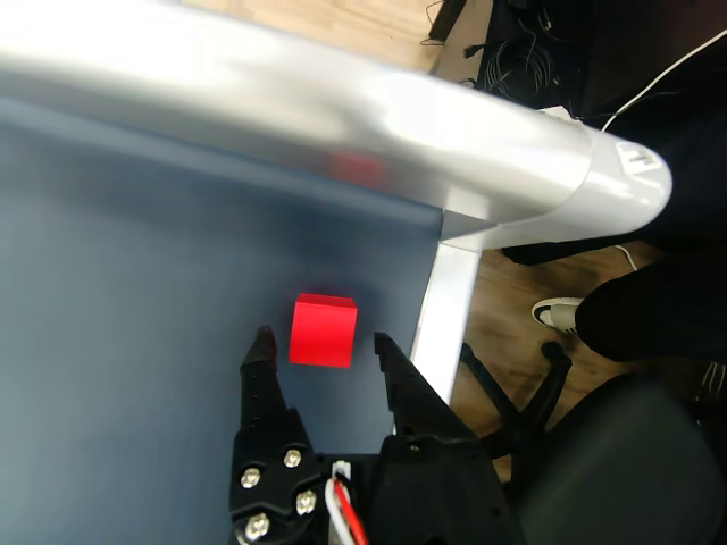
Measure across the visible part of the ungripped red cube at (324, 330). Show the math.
Physical size ~ 3.3 cm
Opposite edges: (291, 327), (353, 334)
Apparent size = sqrt((353 - 291)**2 + (334 - 327)**2) = 62 px
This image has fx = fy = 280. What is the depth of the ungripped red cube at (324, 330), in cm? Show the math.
Depth = focal length * physical size / apparent size = 280 * 3.3 / 62 = 14.9 cm
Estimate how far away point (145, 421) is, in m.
0.174
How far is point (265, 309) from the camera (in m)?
0.187
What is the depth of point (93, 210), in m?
0.174
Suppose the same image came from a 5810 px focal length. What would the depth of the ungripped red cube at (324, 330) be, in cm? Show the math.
Depth = focal length * physical size / apparent size = 5810 * 3.3 / 62 = 309.2 cm
